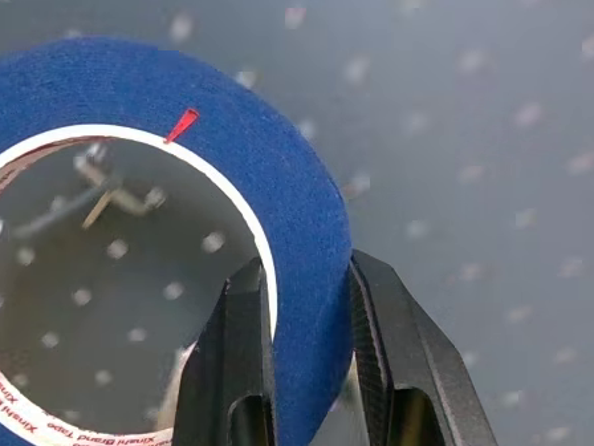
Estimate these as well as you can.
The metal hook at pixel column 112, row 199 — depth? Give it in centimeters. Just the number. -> 22
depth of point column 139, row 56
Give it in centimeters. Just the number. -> 12
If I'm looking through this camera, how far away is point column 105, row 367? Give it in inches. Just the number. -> 10
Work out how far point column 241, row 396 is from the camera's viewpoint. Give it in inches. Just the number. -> 3
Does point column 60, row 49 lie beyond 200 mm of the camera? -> no
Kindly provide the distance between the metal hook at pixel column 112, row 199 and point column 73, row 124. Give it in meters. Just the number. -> 0.11
